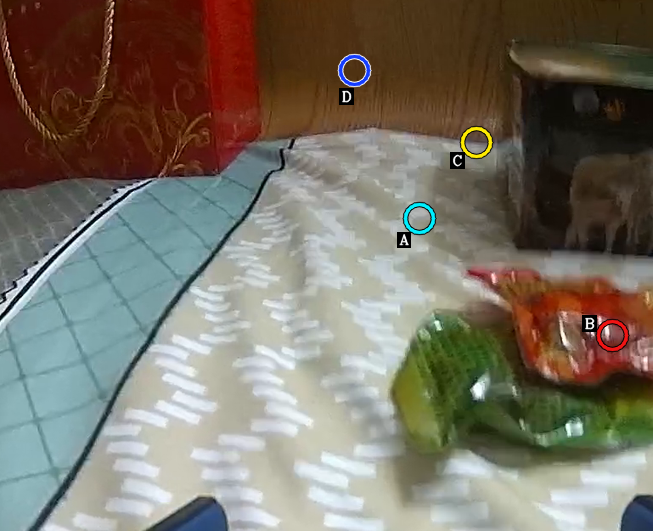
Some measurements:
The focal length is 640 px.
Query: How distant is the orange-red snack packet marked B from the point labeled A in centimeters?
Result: 13.5
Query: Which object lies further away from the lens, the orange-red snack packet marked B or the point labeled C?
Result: point labeled C
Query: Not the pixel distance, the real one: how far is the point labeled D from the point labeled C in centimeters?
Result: 11.6
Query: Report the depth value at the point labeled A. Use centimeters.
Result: 30.1
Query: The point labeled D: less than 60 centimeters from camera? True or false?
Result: True.
